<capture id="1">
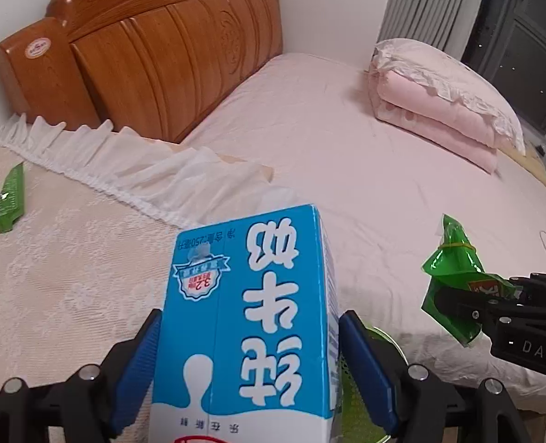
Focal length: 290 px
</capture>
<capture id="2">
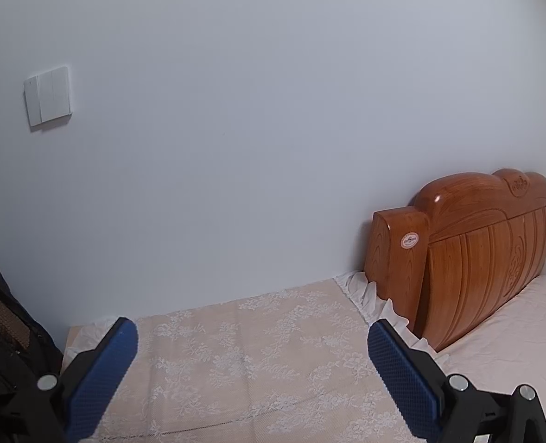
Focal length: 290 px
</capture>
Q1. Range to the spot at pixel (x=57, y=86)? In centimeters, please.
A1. 33.1cm

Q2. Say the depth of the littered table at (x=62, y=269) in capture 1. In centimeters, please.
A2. 21.7cm

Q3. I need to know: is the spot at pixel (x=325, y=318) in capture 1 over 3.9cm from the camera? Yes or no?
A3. Yes

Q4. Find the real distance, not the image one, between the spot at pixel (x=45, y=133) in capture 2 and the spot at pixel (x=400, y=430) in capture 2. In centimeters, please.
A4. 76.7cm

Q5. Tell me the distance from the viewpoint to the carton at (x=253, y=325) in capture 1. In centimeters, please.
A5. 8.9cm

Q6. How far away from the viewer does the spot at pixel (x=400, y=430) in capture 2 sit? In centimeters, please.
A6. 33.0cm

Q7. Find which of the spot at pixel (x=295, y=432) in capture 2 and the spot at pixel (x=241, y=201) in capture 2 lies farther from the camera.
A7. The spot at pixel (x=241, y=201) in capture 2

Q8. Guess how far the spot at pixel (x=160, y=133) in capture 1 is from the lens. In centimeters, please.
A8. 71.3cm

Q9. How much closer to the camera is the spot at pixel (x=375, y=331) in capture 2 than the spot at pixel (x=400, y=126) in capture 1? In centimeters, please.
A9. 97.2cm

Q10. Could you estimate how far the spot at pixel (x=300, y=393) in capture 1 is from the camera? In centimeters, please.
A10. 7.1cm

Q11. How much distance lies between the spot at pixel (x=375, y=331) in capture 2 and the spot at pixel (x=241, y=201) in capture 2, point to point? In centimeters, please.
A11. 45.9cm

